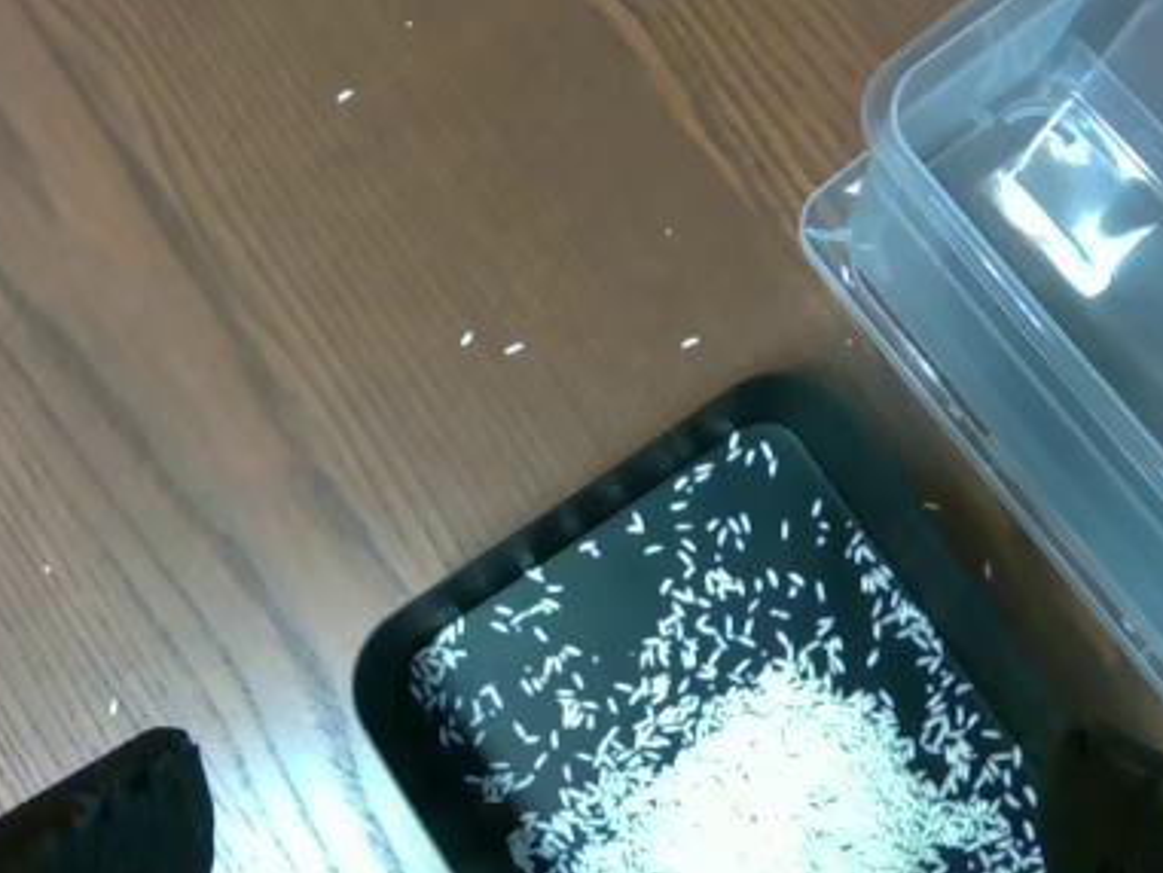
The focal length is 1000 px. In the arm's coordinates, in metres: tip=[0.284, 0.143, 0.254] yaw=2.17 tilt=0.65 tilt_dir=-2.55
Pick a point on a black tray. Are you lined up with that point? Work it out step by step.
Black tray: at (779, 398)
Spot straight below the gripper: (600, 661)
Gap right in the picture ≈ 0.066 m
Gap up in the picture ≈ 0.097 m
Picture right, in the arm's axes = (cos(yaw), sin(yaw)) = (cos(2.17), sin(2.17)) = (-0.564, 0.826)
Picture up, in the arm's axes = (-sin(yaw), cos(yaw)) = (-0.826, -0.564)
Move = gap right · picture right + gap up · picture up = 0.066 · (-0.564, 0.826) + 0.097 · (-0.826, -0.564) = (-0.117, 0.000) m
Goal = tip + move = (0.284, 0.143) + (-0.117, 0.000) = (0.167, 0.143) m
Length of the move = √((-0.117)² + 0.000²) = 0.117 m
Lined up (within 0.02 m)? 0.117 ≥ 0.02, so no
